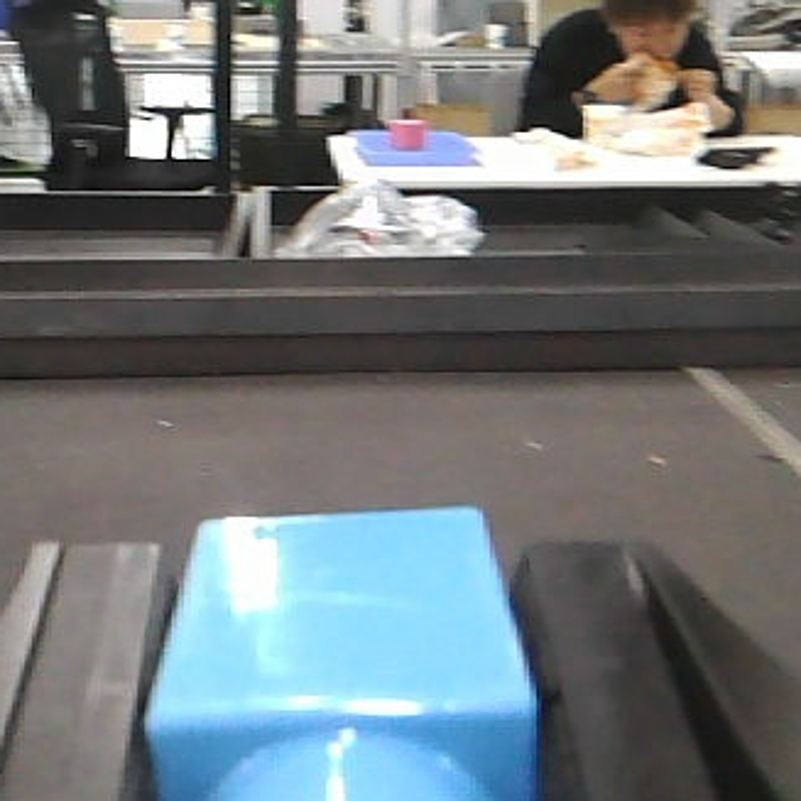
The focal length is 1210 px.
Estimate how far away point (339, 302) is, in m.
1.063
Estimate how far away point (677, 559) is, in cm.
77.2
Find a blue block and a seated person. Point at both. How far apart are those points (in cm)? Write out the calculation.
Blue block: pixel (341, 652), depth ≈ 9.0 cm
Seated person: pixel (633, 23), depth ≈ 239.9 cm
Gap in the image plane ≈ 82.2 cm
Depth gap = 239.9 - 9.0 = 230.9 cm
Distance = √(gap in the image plane² + depth gap²) = √(82.2² + 230.9²) = 245.1 cm
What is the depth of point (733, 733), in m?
0.082
